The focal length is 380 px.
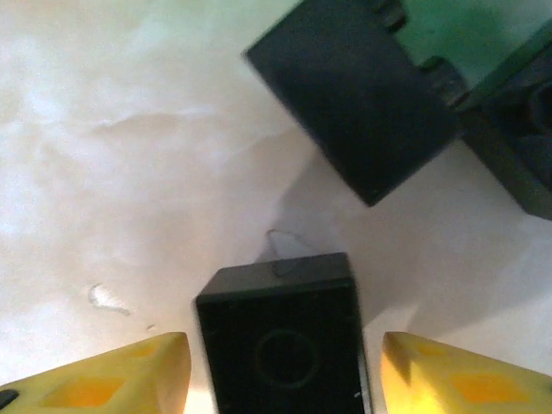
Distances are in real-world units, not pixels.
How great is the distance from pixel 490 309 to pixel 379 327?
2.7cm

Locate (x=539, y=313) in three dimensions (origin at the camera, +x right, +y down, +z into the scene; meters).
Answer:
(0.064, 0.026, 0.089)

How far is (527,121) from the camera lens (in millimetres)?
62

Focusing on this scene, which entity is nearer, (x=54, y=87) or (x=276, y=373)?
(x=276, y=373)

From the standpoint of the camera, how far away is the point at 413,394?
72mm

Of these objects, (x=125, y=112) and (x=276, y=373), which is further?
(x=125, y=112)

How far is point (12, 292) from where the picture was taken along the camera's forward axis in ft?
0.341

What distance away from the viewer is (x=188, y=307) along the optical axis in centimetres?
9.9

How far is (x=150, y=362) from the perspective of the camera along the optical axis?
0.074 m

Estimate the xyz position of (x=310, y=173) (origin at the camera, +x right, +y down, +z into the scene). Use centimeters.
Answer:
(0.8, -0.8, 9.0)

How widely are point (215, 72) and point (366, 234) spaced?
5.3cm

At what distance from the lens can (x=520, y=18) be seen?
0.080 meters

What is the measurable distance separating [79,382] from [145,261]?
3.4cm

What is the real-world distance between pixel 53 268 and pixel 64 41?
5.8cm

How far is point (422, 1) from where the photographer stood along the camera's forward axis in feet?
0.268

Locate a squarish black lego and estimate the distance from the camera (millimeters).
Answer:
(284, 358), 73 millimeters

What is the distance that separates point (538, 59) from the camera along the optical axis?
0.064 m
